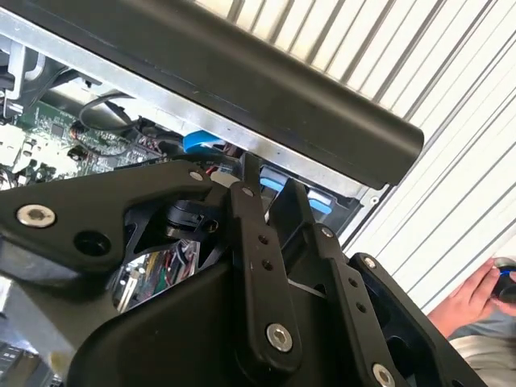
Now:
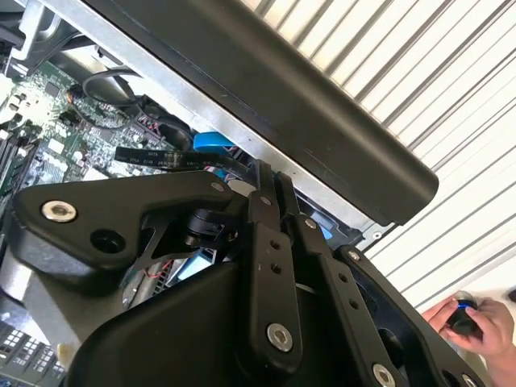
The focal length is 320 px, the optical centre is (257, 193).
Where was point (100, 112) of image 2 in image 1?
[103, 142]
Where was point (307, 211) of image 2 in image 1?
[303, 191]
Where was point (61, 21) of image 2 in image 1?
[45, 59]
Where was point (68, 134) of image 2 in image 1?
[78, 168]
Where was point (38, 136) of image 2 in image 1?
[53, 176]
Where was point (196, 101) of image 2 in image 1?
[174, 104]
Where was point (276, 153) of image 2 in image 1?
[257, 138]
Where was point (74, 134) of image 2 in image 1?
[84, 167]
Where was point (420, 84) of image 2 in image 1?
[402, 53]
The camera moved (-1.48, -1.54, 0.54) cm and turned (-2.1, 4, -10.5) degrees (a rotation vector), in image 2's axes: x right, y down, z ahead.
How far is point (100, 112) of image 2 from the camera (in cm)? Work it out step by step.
In image 1: (103, 142)
Lens distortion: small
With the camera's turn undone = (103, 142) rotated by (2.1, -4, 10.5) degrees = (87, 97)
Shift in y = 97 - 112 = -15 px
Pixels from centre = 97 - 193 = -96 px
Depth = (focal length × move down - pixels from centre × move ahead) / shift = (320 × (-1.54) - (-96) × 0.54) / (-15) = (-492.8 - (-51.84)) / (-15) = -440.96 / (-15) = 29.4 cm
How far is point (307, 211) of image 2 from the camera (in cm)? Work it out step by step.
In image 1: (303, 191)
Lens distortion: small
With the camera's turn undone = (303, 191) rotated by (2.1, -4, 10.5) degrees = (281, 186)
Shift in x = 281 - 307 = -26 px
Pixels from centre = 281 - 257 = 24 px
Depth = (focal length × move right - pixels from centre × move ahead) / shift = (320 × (-1.48) - 24 × 0.54) / (-26) = (-473.6 - 12.96) / (-26) = -486.56 / (-26) = 18.7 cm
